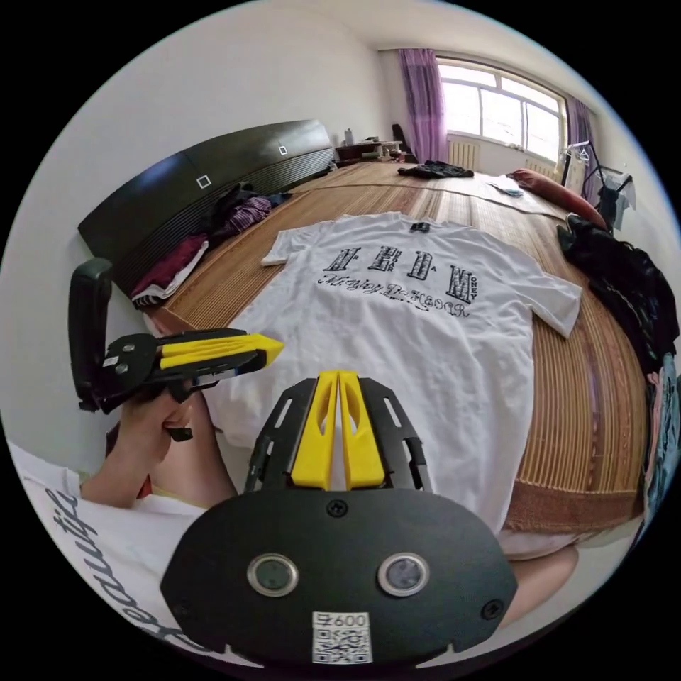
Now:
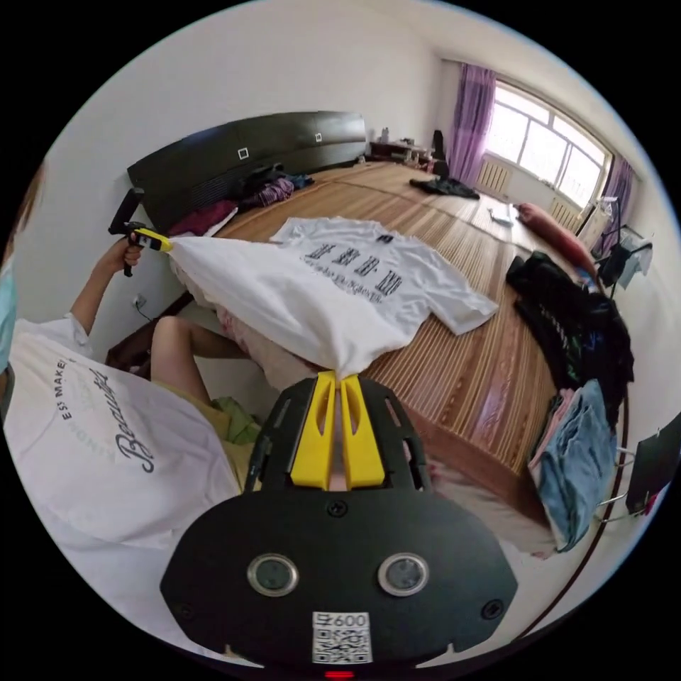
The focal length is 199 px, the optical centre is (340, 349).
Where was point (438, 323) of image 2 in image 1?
[545, 327]
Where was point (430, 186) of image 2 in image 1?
[424, 171]
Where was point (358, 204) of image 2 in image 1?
[358, 202]
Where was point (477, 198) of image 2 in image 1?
[471, 175]
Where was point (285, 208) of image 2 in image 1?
[267, 228]
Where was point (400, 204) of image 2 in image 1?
[405, 193]
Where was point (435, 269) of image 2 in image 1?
[499, 253]
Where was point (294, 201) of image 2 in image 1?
[276, 217]
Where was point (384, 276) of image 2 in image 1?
[449, 275]
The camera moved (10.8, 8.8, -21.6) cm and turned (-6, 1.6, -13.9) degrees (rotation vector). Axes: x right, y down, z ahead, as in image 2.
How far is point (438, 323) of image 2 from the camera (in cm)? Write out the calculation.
Match in image 1: (545, 327)
Lens distortion: too large to triangulate
Depth ~ 45.5 cm
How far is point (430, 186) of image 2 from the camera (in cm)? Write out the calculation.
Match in image 1: (424, 171)
Lens distortion: too large to triangulate
Depth ~ 88.5 cm
